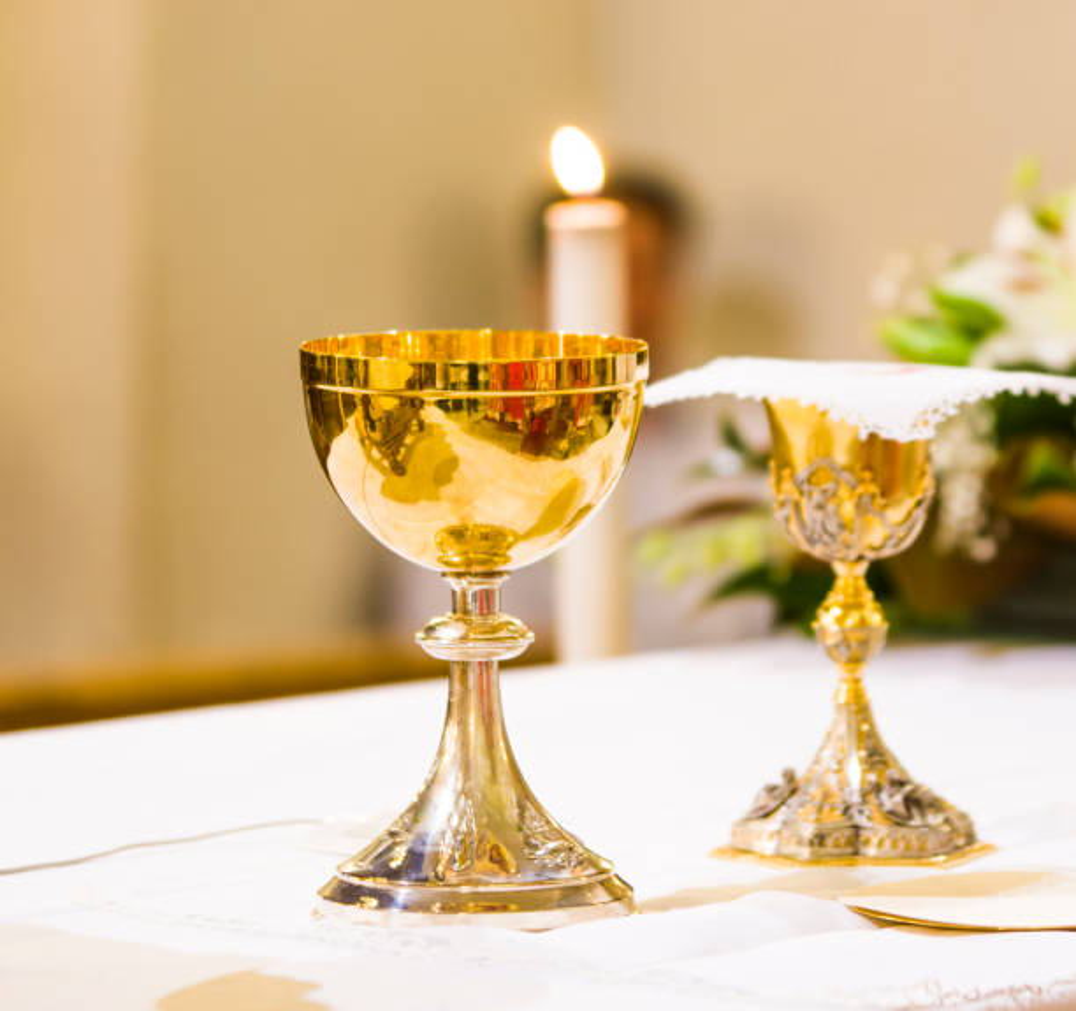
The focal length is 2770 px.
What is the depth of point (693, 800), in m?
1.212
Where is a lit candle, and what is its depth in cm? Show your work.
Position in the image: (588, 312)
Edges: (582, 132), (593, 654)
Apparent span = √((593 − 582)² + (654 − 132)²) = 522 px
Actual span ≈ 27.7 cm
Distance from the camera = focal length × actual span / apparent span = 2770 × 27.7 / 522 = 147.0 cm
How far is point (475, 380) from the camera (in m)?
0.962
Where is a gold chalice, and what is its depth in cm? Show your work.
Position in the image: (475, 521)
Edges: (470, 331), (475, 916)
Apparent span = √((475 − 470)² + (916 − 331)²) = 585 px
Actual span ≈ 21.0 cm
Distance from the camera = focal length × actual span / apparent span = 2770 × 21.0 / 585 = 99.4 cm
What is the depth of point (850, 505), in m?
1.114
